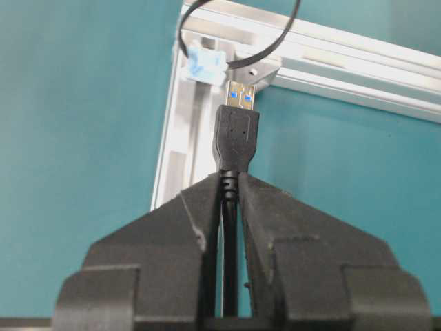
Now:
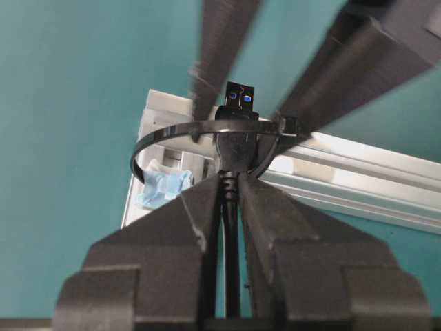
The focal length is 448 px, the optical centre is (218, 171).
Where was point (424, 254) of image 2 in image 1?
[426, 140]
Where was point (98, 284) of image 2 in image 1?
on the gripper
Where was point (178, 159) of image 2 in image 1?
[213, 47]
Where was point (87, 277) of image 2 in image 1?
on the gripper
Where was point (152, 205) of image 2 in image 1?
[195, 77]
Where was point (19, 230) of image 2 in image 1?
[84, 108]
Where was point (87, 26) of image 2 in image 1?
out of view
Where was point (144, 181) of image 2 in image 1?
[188, 56]
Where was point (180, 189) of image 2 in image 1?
[217, 64]
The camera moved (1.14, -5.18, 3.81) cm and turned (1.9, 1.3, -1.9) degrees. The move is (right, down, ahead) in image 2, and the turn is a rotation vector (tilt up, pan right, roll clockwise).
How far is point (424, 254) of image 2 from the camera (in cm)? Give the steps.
Match in image 1: (426, 140)
Lens distortion: small
With the camera's turn undone = (426, 140) rotated by (-1.9, -1.3, 1.9) degrees = (414, 162)
Parallax in y = 162 − 254 = -92 px
Pixels from centre = 162 − 171 = -9 px
Depth = (focal length × move down − pixels from centre × move ahead) ÷ parallax = (448 × (-5.18) − (-9) × 3.81) ÷ (-92) = (-2320.64 − (-34.29)) ÷ (-92) = -2286.35 ÷ (-92) = 24.9 cm
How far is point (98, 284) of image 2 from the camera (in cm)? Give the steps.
Match in image 1: it moves with the camera, so can't triangulate
Estimated depth ≈ 7.5 cm
